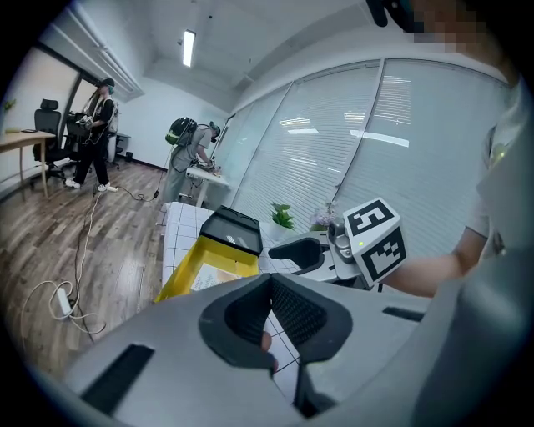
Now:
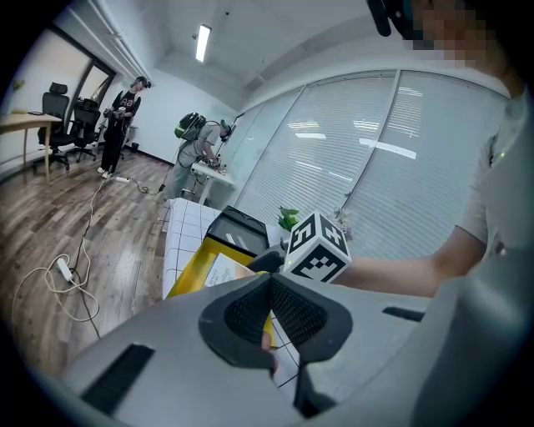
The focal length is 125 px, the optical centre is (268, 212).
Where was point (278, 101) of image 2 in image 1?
[267, 99]
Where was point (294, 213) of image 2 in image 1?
[286, 208]
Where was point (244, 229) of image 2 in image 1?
[238, 227]
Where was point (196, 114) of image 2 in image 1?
[187, 119]
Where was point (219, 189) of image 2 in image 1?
[216, 191]
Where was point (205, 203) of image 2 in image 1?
[203, 205]
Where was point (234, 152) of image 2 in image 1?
[227, 153]
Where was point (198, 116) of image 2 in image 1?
[189, 121]
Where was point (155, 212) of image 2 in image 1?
[154, 218]
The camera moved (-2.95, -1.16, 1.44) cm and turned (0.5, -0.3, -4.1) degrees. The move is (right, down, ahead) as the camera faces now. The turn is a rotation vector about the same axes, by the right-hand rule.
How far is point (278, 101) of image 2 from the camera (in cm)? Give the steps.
Match in image 1: (267, 99)
Lens distortion: too large to triangulate
Depth ≈ 160.7 cm
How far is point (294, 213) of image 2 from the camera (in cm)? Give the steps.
Match in image 1: (286, 208)
Lens distortion: small
Corrected for the turn = (286, 208) rotated by (-0.5, 0.3, 4.1) degrees = (287, 210)
Parallax in x = 287 - 294 = -7 px, too small to triangulate
Depth ≈ 63.7 cm
